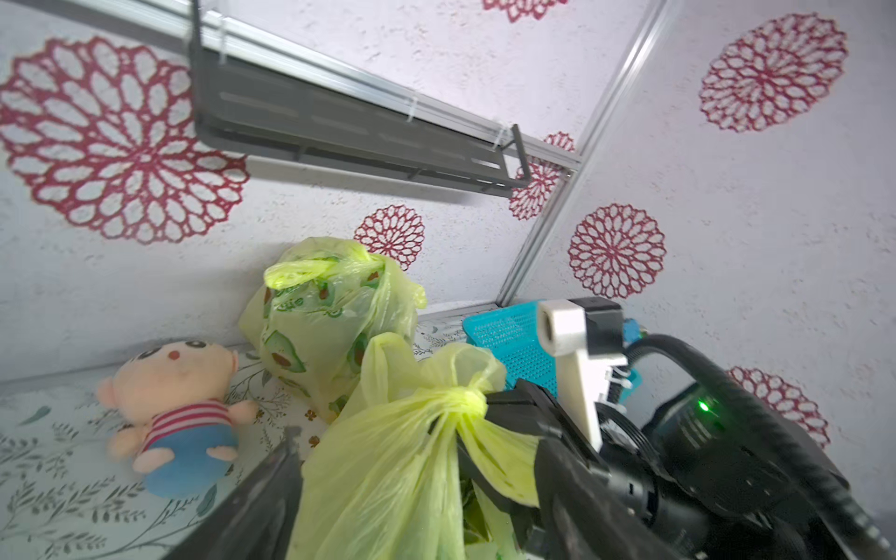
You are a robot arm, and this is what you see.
(1) The knot at column 458, row 402: left or right of the hand?
Solution: right
